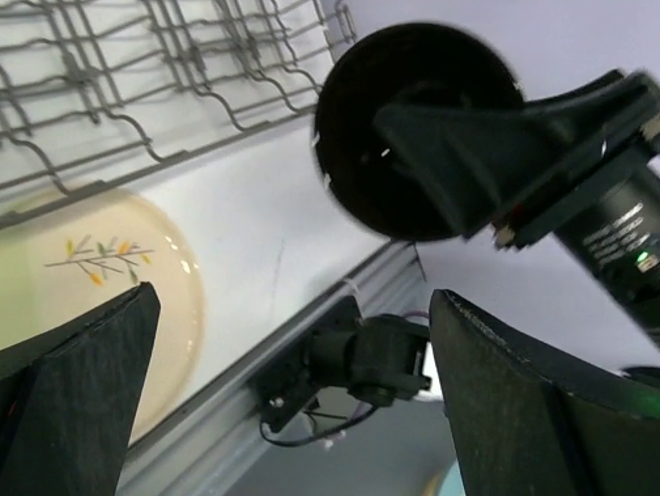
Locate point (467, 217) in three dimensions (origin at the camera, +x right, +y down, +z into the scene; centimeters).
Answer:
(6.6, -1.5, 25.1)

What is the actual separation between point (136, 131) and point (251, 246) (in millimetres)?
169

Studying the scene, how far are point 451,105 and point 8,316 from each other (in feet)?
1.08

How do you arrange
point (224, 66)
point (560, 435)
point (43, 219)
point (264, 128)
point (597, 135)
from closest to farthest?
point (560, 435) < point (597, 135) < point (43, 219) < point (224, 66) < point (264, 128)

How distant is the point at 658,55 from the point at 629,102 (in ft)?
1.45

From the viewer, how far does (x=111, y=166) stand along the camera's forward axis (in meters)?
0.43

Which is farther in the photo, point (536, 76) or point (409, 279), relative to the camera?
point (409, 279)

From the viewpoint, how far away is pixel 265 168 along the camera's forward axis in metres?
0.57

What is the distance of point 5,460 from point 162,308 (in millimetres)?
387

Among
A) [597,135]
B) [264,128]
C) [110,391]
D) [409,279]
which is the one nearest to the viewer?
[110,391]

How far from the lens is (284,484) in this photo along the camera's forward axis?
0.55m

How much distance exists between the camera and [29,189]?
372 millimetres

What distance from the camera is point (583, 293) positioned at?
0.71 metres

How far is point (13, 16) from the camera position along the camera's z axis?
37.1cm

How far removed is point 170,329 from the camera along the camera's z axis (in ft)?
1.49

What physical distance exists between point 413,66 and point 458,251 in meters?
0.55

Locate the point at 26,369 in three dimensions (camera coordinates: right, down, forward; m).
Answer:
(-0.052, 0.021, 0.085)

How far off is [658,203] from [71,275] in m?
0.39

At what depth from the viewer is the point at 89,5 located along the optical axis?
0.42 m

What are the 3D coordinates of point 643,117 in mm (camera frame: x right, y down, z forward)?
(124, -52, 204)

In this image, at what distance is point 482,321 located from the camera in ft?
0.38

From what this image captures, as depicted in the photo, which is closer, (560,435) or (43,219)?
(560,435)
